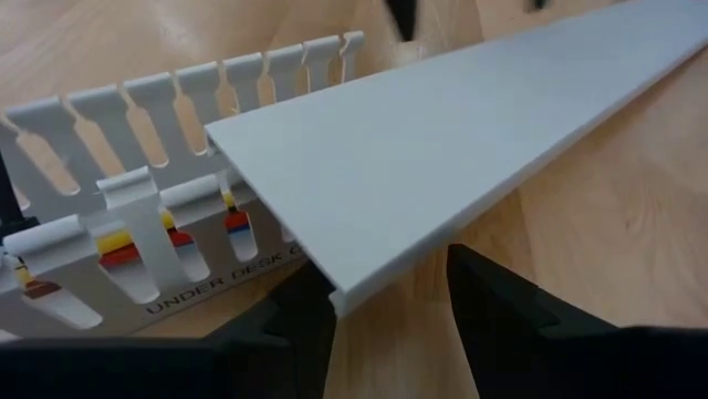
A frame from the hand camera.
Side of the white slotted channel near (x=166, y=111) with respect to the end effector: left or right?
Left
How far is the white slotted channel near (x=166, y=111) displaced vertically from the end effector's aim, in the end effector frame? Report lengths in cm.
4 cm up
